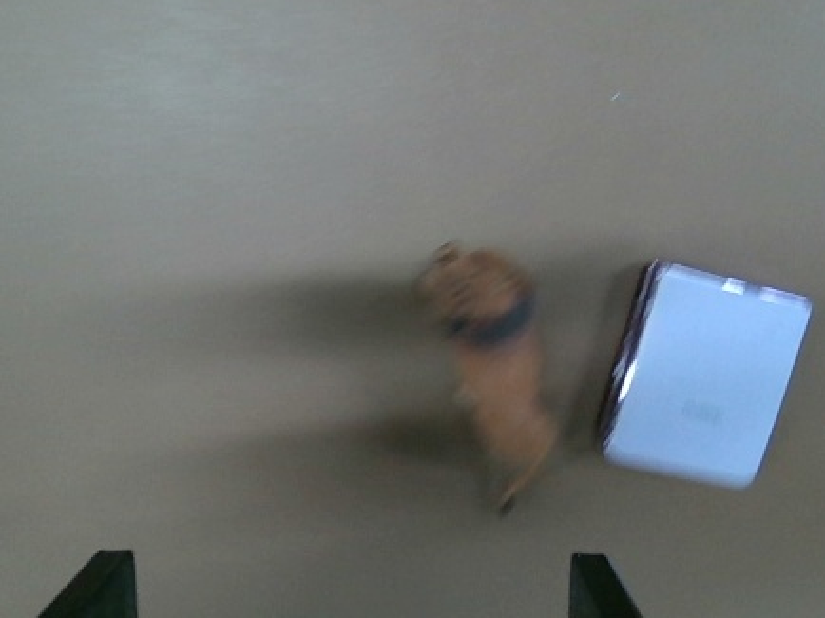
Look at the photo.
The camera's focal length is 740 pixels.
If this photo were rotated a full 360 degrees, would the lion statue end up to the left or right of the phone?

left

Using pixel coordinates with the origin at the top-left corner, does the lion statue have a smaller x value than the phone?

yes

